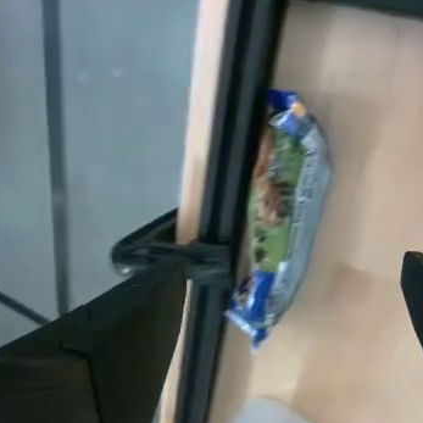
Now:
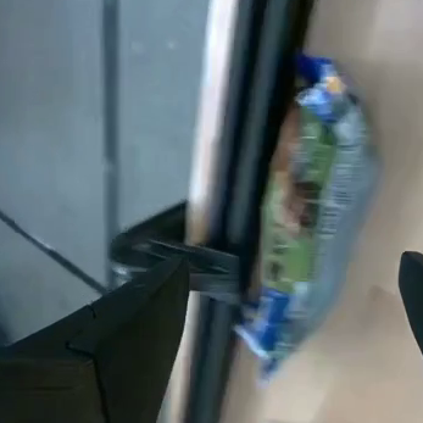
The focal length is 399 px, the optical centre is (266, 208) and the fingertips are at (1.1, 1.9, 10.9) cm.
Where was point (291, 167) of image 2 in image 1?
[269, 173]
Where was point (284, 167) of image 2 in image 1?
[263, 173]
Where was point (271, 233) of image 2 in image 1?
[253, 227]
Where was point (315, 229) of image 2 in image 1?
[288, 219]
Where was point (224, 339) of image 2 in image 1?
[217, 321]
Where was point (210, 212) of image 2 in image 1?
[201, 214]
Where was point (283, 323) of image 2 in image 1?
[268, 298]
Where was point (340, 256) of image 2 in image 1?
[309, 239]
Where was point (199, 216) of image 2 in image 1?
[190, 218]
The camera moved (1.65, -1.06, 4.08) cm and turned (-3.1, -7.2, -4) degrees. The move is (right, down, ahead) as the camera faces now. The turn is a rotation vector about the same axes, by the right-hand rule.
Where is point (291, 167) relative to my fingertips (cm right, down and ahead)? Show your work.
Same point in image 1: (269, 173)
Lens distortion: small
Without the rotation = (269, 173) rotated by (3.1, 7.2, 4) degrees = (323, 153)
Parallax in x = 323 − 291 = 32 px
Pixels from centre = 323 − 266 = 57 px
Depth = (focal length × move right − pixels from centre × move ahead) / parallax = (399 × 1.65 − 57 × 4.08) / 32 = (658.35 − 232.56) / 32 = 425.79 / 32 = 13.3 cm
Right of the camera = (x − centre x) × depth / focal length = (291 − 266) × 13.3 / 399 = 0.8 cm
Down from the camera = (y − centre y) × depth / focal length = (167 − 208) × 13.3 / 399 = -1.4 cm
Offset = (right, down, depth) − fingertips = (0.8, -1.4, 13.3) − (1.1, 1.9, 10.9) = (-0.3, -3.3, 2.4) cm
Between the fingers? no
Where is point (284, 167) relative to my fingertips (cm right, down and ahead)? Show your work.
Same point in image 1: (263, 173)
Lens distortion: small
Without the rotation = (263, 173) rotated by (3.1, 7.2, 4) degrees = (317, 152)
Parallax in x = 317 − 284 = 33 px
Pixels from centre = 317 − 266 = 51 px
Depth = (focal length × move right − pixels from centre × move ahead) / parallax = (399 × 1.65 − 51 × 4.08) / 33 = (658.35 − 208.08) / 33 = 450.27 / 33 = 13.6 cm
Right of the camera = (x − centre x) × depth / focal length = (284 − 266) × 13.6 / 399 = 0.6 cm
Down from the camera = (y − centre y) × depth / focal length = (167 − 208) × 13.6 / 399 = -1.4 cm
Offset = (right, down, depth) − fingertips = (0.6, -1.4, 13.6) − (1.1, 1.9, 10.9) = (-0.5, -3.3, 2.7) cm
Between the fingers? no
